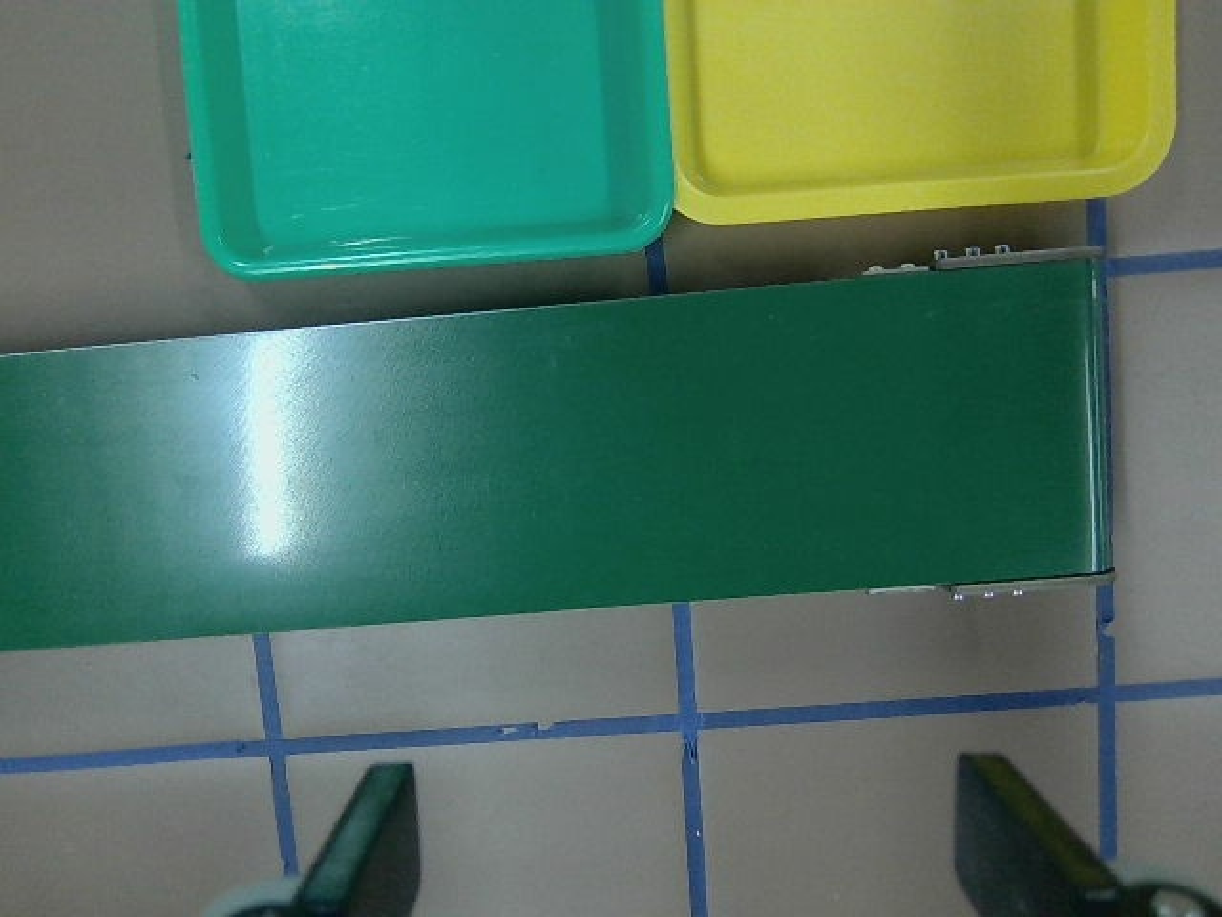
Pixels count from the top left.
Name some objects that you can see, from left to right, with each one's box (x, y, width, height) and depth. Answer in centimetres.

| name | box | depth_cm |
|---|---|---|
| green plastic tray | [179, 0, 493, 279] | 48.1 |
| yellow plastic tray | [668, 0, 506, 224] | 47.2 |

